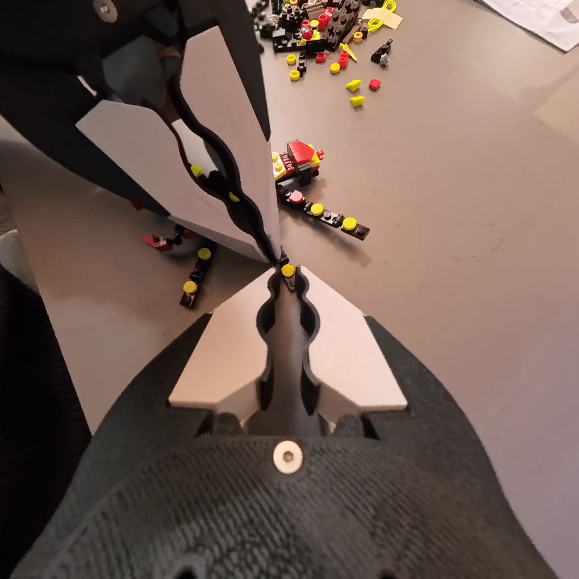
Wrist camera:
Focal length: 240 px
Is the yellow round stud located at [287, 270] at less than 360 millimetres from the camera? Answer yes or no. yes
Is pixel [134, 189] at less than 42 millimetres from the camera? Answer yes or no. no
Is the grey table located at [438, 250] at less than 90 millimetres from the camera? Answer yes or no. no
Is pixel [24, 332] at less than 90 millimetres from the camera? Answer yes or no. no
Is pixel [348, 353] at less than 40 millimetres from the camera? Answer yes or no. no
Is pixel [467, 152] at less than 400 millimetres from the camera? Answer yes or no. yes
